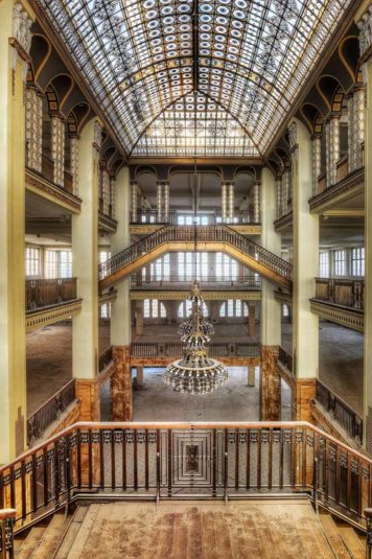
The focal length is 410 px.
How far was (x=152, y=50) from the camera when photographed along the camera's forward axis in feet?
51.2

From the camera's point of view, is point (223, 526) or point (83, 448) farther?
point (83, 448)

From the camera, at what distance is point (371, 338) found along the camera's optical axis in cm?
900

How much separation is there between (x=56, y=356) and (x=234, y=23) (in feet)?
49.8

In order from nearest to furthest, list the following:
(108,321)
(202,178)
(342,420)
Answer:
(342,420), (202,178), (108,321)

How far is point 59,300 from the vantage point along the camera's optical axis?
1290 centimetres

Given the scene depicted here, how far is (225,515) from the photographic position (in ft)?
17.5

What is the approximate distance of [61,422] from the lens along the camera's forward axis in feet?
40.2

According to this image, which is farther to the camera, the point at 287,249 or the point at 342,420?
the point at 287,249

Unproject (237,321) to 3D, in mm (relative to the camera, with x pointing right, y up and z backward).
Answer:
(3427, -2776, -27189)

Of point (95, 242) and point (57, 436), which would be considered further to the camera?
point (95, 242)

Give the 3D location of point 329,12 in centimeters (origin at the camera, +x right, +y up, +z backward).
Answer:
(363, 673, -1060)

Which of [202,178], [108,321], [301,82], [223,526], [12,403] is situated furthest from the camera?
[108,321]

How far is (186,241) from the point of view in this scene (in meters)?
16.7

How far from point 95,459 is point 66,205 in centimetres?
954

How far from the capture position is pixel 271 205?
20.6 meters

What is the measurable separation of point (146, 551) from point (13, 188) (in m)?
7.34

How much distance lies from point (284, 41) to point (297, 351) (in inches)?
408

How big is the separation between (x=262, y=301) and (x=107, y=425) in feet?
48.2

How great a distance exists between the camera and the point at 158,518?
208 inches

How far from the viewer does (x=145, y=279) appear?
27.2m

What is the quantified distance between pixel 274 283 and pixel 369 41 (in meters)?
9.42

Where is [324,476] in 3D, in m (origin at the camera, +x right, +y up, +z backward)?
(1.98, -2.82, -5.77)
